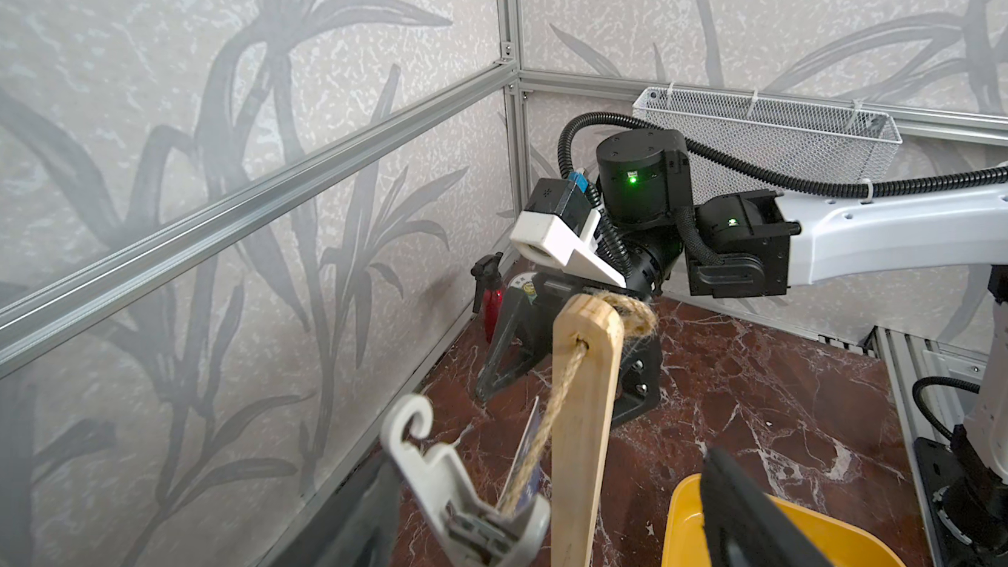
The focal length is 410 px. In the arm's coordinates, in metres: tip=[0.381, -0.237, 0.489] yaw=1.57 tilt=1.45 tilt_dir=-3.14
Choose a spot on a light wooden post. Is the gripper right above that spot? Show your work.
Light wooden post: pixel (587, 318)
Where the gripper would land: (556, 525)
Gap right in the picture ~ 0.014 m
Gap up in the picture ~ 0.068 m
Picture right, in the arm's axes = (cos(yaw), sin(yaw)) = (cos(1.57), sin(1.57)) = (0.001, 1.000)
Picture up, in the arm's axes = (-sin(yaw), cos(yaw)) = (-1.000, 0.001)
Move = gap right * picture right + gap up * picture up = 0.014 * (0.001, 1.000) + 0.068 * (-1.000, 0.001) = (-0.068, 0.014) m
Target = tip + move = (0.381, -0.237) + (-0.068, 0.014) = (0.313, -0.223) m
Length of the move = sqrt((-0.068)**2 + 0.014**2) = 0.069 m
Lined up (within 0.02 m)? 0.069 >= 0.02, so no
